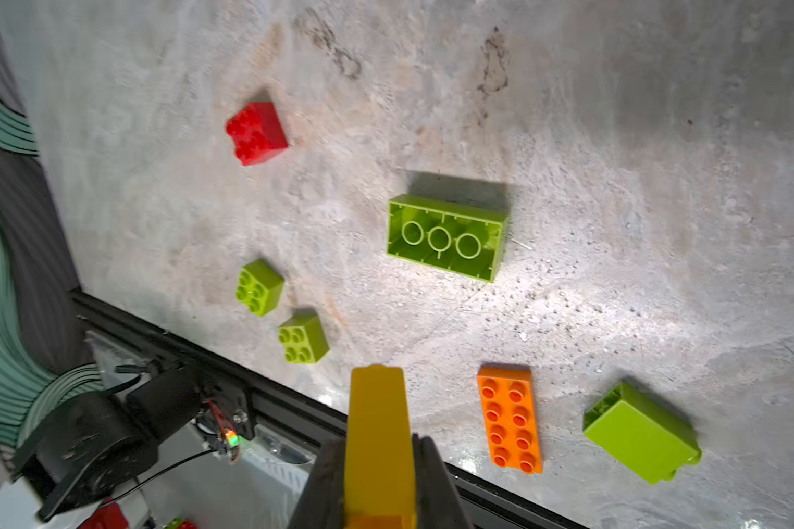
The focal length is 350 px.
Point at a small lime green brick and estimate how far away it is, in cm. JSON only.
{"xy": [260, 284], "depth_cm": 29.0}
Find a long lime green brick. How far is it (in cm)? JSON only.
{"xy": [649, 440], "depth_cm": 17.7}
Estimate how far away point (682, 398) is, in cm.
17.8
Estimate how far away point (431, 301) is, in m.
0.23
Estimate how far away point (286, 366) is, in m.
0.34
